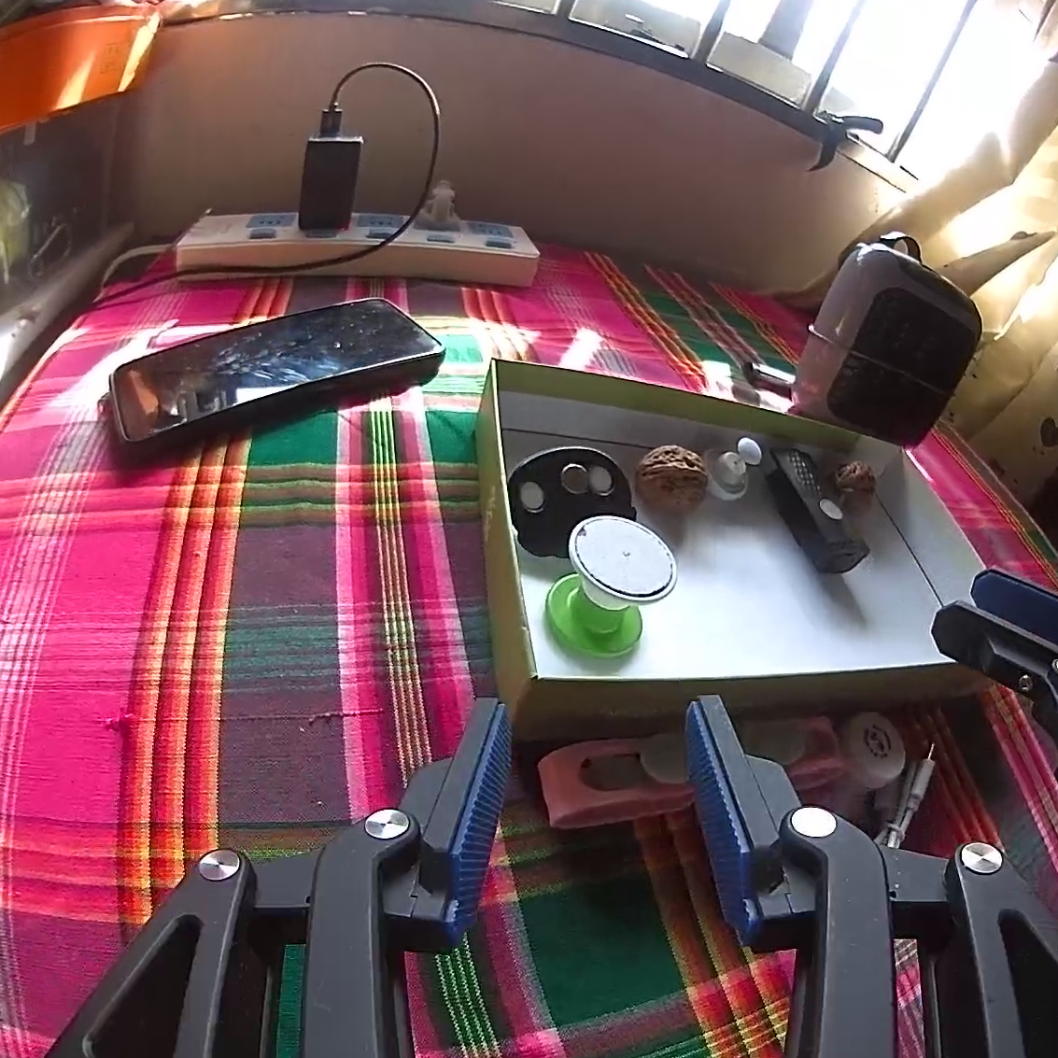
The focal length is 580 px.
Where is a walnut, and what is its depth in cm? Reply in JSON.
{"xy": [670, 473], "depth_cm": 22.7}
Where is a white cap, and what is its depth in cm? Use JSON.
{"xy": [873, 751], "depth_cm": 17.0}
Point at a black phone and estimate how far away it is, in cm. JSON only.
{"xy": [297, 363], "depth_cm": 22.3}
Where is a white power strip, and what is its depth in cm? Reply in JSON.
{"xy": [494, 254], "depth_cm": 34.6}
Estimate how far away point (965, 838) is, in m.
0.18
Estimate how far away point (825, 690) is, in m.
0.17
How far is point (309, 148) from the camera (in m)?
0.26
